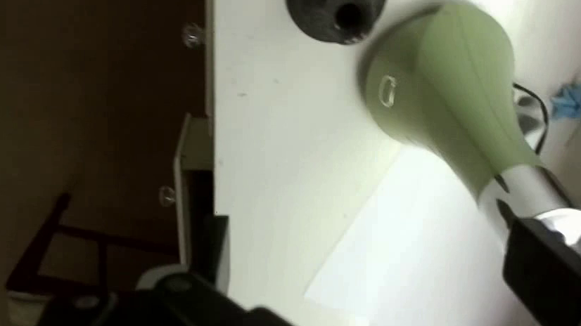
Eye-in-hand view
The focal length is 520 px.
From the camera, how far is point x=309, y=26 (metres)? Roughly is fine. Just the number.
0.49

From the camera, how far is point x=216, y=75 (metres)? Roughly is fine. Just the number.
0.52

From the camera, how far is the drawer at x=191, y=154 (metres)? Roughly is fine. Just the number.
0.72

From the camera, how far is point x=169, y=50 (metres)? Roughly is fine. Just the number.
1.41

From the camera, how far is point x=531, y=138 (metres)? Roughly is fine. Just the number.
0.56

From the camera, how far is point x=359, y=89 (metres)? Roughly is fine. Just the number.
0.53

